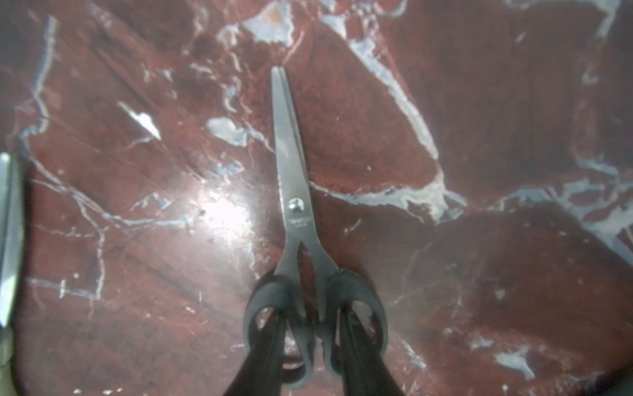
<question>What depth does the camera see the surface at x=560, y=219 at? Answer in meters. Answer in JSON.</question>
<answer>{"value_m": 0.081}</answer>
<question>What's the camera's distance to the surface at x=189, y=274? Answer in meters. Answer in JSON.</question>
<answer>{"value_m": 0.089}</answer>
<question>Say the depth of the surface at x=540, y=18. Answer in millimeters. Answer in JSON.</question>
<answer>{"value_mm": 62}</answer>
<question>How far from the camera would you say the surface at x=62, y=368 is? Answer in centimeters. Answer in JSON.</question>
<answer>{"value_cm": 10.6}</answer>
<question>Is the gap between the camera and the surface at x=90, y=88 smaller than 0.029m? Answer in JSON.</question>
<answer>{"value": false}</answer>
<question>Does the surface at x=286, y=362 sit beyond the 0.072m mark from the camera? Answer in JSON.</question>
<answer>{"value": true}</answer>
